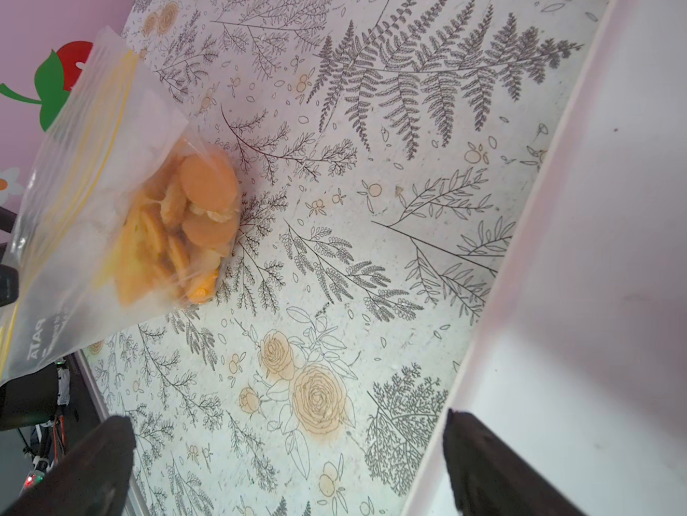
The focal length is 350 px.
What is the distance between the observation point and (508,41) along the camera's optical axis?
0.200 metres

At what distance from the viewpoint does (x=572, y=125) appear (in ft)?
0.598

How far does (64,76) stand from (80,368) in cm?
40.8

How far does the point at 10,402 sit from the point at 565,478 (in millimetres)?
443

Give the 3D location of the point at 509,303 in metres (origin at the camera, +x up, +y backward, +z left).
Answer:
(-0.020, -0.184, -0.078)

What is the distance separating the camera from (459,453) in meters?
0.099

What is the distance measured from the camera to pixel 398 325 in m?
0.207

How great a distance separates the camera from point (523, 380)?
0.177 m

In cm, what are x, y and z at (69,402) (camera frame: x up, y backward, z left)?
(-14.6, -34.2, 29.7)

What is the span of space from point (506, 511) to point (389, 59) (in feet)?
0.747

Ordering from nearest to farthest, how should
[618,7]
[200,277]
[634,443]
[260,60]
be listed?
[634,443], [618,7], [200,277], [260,60]

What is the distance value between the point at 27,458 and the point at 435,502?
1.622ft

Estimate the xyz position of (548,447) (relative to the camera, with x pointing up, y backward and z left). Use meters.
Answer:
(-0.075, -0.169, -0.085)

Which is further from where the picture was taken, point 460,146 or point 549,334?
point 460,146

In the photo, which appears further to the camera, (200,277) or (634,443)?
(200,277)

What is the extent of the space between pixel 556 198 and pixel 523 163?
2.2 cm

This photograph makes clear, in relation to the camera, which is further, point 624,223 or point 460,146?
point 460,146

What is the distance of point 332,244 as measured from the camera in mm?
233

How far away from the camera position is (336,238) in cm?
23.2

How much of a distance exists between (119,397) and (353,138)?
317 millimetres

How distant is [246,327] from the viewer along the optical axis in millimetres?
257

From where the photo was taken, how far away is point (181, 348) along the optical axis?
0.944 ft

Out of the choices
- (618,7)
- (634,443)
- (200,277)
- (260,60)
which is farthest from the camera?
(260,60)
